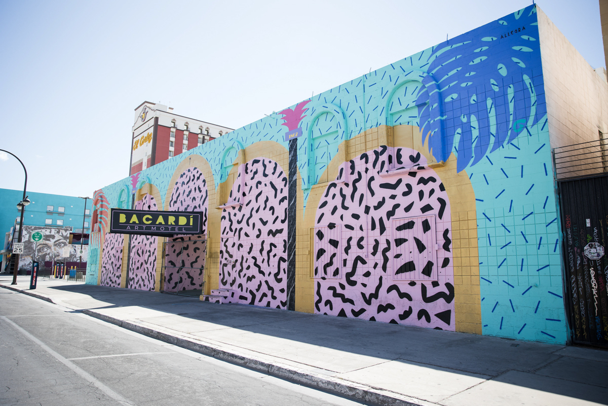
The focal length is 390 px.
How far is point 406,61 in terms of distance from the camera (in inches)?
437

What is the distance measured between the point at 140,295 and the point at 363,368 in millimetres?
15467

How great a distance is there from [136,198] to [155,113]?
75.8ft

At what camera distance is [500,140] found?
349 inches

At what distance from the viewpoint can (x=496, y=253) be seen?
8625 mm

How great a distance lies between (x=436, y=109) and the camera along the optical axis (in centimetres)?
1002

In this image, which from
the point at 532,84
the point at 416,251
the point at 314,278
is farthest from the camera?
the point at 314,278

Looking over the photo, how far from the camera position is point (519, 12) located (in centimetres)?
880

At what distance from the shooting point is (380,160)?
36.6 ft

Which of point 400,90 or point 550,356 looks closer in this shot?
point 550,356

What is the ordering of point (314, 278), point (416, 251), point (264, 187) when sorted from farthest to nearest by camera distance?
point (264, 187) > point (314, 278) > point (416, 251)

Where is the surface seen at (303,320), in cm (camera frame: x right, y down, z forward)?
(-2, 337, 1108)

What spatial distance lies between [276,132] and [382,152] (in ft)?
17.4

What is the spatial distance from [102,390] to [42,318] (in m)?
8.24

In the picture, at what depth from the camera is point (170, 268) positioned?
2075cm

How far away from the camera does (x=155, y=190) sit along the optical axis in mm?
23000

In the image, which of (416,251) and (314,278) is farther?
(314,278)

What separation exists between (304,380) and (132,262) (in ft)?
69.7

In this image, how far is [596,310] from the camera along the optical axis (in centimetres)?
729

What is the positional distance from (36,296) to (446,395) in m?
20.0

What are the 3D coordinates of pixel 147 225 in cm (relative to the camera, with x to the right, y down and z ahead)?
(-698, 98, 1719)

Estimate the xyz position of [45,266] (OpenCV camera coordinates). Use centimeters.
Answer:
(-3348, 825, 4994)
